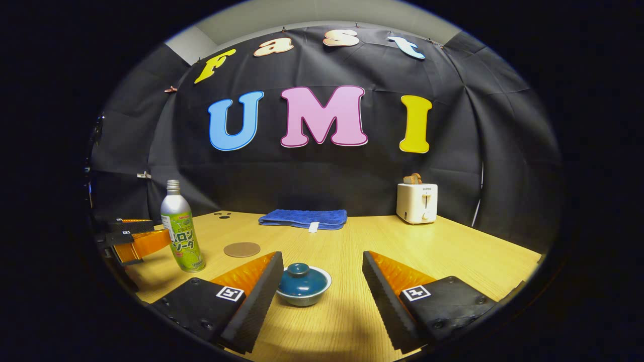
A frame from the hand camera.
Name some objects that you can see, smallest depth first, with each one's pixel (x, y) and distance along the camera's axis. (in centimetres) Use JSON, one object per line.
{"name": "teal lidded bowl", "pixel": [301, 284], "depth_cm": 14.8}
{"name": "round brown coaster", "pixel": [241, 249], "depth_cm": 33.6}
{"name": "white toaster", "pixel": [416, 203], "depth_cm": 51.5}
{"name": "yellow letter I", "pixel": [417, 107], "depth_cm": 55.5}
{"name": "blue towel", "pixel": [335, 219], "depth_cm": 61.3}
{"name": "pink letter M", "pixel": [343, 106], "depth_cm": 61.3}
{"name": "blue letter U", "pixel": [220, 140], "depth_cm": 62.6}

